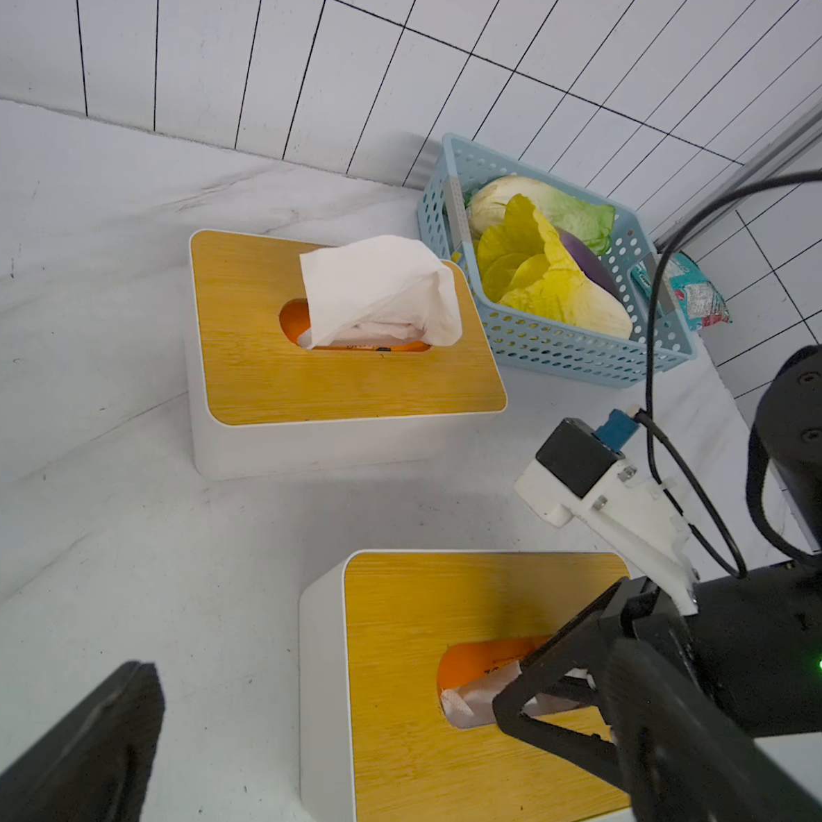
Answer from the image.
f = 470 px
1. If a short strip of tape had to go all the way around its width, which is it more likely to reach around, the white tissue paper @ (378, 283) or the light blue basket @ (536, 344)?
the white tissue paper
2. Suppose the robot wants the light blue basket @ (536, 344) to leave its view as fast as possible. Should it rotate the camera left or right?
left
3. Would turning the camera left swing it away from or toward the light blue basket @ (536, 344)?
away from
